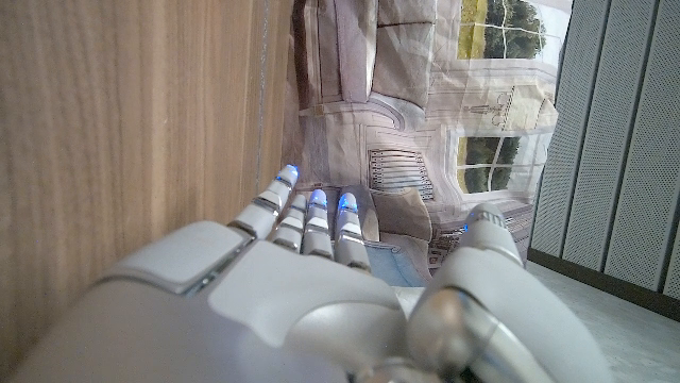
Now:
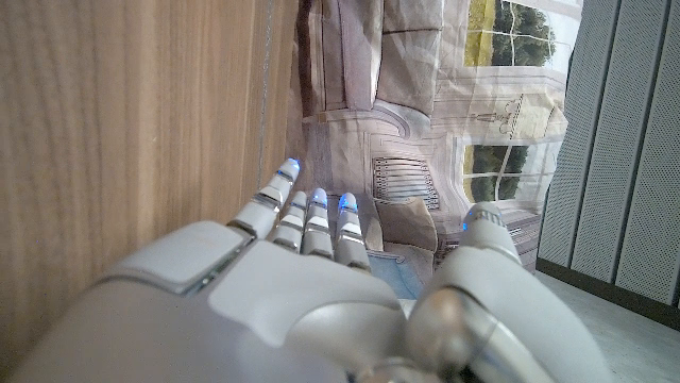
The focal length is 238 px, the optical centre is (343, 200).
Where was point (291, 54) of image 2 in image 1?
[287, 47]
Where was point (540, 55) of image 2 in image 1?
[531, 48]
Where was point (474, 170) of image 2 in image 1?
[467, 162]
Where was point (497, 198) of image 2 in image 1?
[490, 188]
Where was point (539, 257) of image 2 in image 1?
[531, 248]
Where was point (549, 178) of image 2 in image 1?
[540, 168]
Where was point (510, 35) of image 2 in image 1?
[502, 28]
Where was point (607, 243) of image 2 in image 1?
[597, 232]
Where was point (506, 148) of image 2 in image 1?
[498, 139]
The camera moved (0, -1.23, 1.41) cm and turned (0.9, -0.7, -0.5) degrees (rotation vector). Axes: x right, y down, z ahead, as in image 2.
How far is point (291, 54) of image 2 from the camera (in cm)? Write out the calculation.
Same point in image 1: (287, 47)
Lens distortion: small, but non-square pixels can throw off triangulation
Depth by eye ≈ 59.8 cm
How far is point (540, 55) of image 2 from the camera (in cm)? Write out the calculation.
Same point in image 1: (531, 48)
Lens distortion: small, but non-square pixels can throw off triangulation
Depth by eye ≈ 62.0 cm
